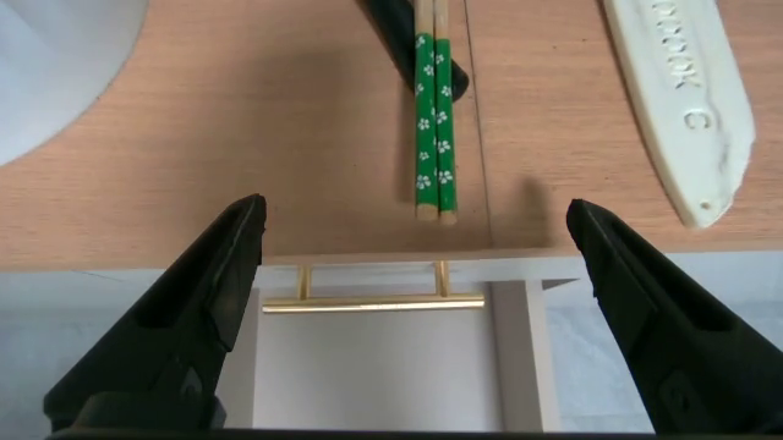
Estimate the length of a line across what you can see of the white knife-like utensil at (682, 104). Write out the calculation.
Actual size ≈ 4.6 cm
Edge pixels: (636, 120), (743, 84)
Size in pixels = √((743 - 636)² + (120 - 84)²) = 113 px
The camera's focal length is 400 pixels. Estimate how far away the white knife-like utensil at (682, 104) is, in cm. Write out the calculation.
Distance = focal length · actual size / size in pixels = 400 · 4.6 / 113 = 16.3 cm
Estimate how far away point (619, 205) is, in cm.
16.5
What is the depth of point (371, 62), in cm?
18.4
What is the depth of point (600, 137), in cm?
17.5
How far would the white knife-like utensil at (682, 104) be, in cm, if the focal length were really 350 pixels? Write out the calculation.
Distance = focal length · actual size / size in pixels = 350 · 4.6 / 113 = 14.2 cm
